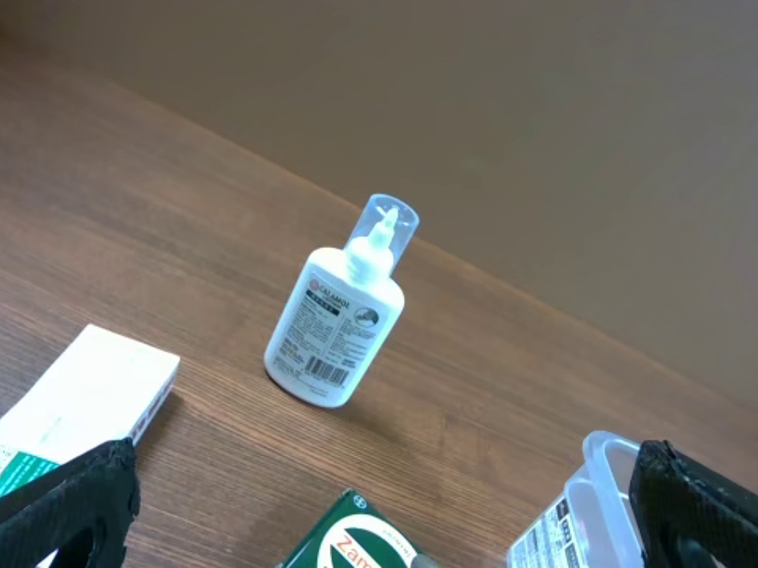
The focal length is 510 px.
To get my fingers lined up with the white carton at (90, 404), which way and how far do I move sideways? left by 13.6 centimeters
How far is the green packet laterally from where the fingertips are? left by 1.6 centimeters
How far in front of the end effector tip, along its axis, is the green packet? roughly 9.0 centimeters
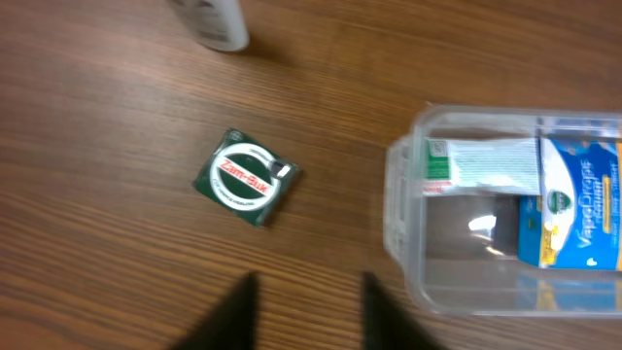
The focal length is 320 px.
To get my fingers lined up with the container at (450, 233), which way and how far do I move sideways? right by 13.1 centimeters
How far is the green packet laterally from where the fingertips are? left by 5.5 centimeters
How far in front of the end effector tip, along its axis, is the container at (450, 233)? roughly 17.3 centimeters
